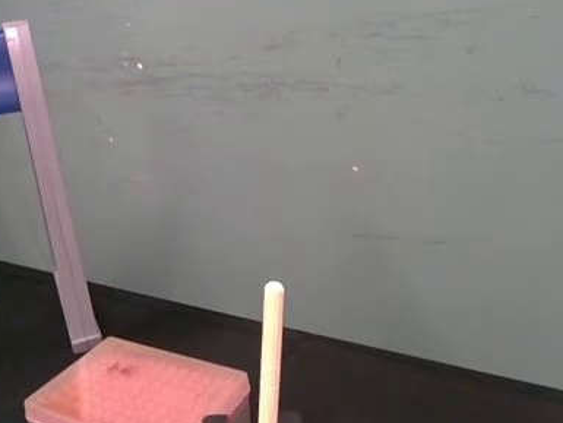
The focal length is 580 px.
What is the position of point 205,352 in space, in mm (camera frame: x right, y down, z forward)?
(-64, 118, 477)

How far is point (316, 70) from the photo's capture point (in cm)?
70.6

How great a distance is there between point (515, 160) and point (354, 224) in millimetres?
204

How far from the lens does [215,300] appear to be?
3.018 ft

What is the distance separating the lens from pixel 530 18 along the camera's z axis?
23.26 inches

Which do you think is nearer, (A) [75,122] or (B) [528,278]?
(B) [528,278]

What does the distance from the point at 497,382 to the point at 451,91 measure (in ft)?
1.106

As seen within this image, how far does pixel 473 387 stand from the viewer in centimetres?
41.8

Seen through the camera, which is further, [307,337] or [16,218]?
[16,218]

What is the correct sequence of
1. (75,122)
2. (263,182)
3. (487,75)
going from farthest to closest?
(75,122), (263,182), (487,75)

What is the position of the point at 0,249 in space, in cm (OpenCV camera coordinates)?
(-59.0, 8.0, 115.3)

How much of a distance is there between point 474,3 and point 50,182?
0.450 m

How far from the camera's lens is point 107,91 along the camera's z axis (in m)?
0.866

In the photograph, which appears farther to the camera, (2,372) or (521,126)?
(521,126)

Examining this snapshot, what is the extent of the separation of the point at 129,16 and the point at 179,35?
0.289ft

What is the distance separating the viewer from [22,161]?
1018 millimetres

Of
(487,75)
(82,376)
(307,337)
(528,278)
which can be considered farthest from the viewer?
(528,278)

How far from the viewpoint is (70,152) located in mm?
951

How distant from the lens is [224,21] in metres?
0.738

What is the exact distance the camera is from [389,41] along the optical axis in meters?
0.656

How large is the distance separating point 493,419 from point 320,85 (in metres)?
0.442

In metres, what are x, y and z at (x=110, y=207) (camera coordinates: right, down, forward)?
(-0.290, -0.008, 0.951)

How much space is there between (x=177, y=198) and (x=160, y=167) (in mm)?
54
